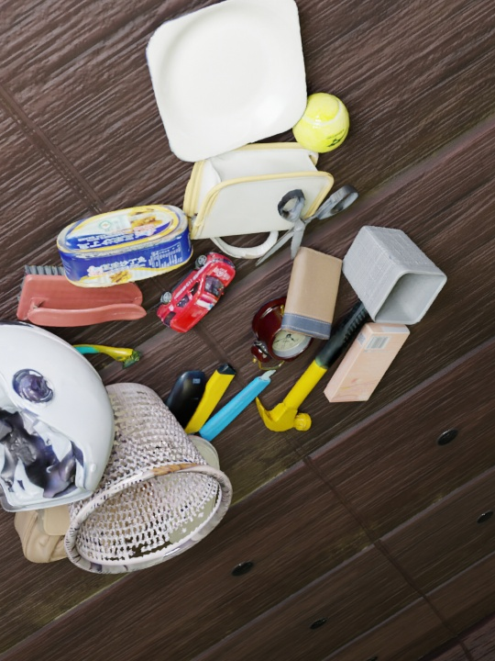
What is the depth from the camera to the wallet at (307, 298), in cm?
114.3
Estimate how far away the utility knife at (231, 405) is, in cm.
130.7
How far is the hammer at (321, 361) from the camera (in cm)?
131.4
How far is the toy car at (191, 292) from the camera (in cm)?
107.9
